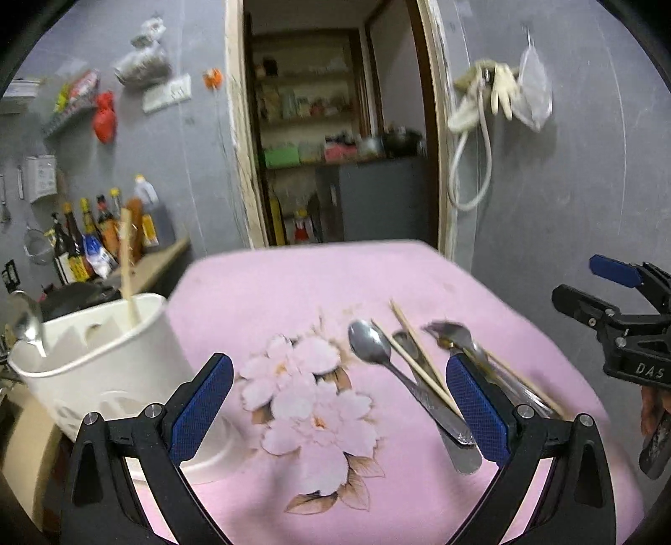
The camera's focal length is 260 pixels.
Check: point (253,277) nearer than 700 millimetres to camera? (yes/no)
Yes.
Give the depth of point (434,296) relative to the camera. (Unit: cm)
31.4
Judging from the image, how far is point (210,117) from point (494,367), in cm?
88.0
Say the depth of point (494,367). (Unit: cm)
19.1
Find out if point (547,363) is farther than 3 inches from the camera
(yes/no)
Yes.
